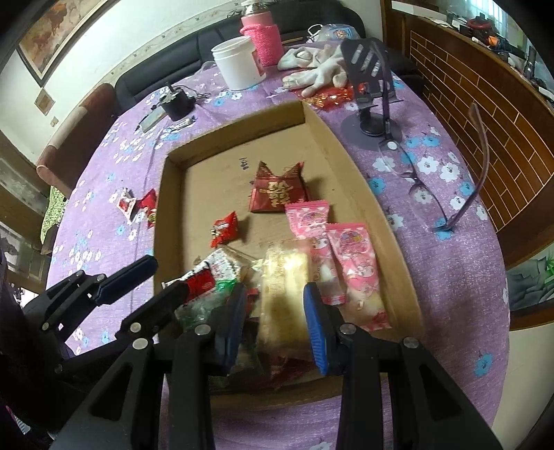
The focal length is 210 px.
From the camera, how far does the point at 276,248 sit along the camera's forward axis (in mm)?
164

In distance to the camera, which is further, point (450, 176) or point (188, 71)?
point (188, 71)

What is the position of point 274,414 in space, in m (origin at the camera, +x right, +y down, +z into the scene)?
(-0.001, 0.155, 0.132)

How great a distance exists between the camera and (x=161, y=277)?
0.620ft

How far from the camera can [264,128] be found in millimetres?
264

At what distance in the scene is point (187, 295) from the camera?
0.435ft

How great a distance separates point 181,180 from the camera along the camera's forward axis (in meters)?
0.278

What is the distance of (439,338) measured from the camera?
0.122 meters

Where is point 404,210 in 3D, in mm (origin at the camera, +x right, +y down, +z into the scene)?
(128, -22, 184)

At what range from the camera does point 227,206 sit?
0.234m

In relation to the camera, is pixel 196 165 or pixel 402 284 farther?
pixel 196 165

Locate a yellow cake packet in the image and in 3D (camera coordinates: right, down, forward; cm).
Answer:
(284, 287), at (0.6, 3.9, 14.8)

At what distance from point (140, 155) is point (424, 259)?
49.6cm

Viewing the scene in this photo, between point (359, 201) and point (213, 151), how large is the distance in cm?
20.8

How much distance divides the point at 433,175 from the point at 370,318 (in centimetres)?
16.9

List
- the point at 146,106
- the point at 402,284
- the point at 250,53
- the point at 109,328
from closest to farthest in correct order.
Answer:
the point at 402,284 < the point at 109,328 < the point at 250,53 < the point at 146,106

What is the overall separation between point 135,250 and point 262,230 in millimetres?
191

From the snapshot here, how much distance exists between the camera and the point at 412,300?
0.121 metres
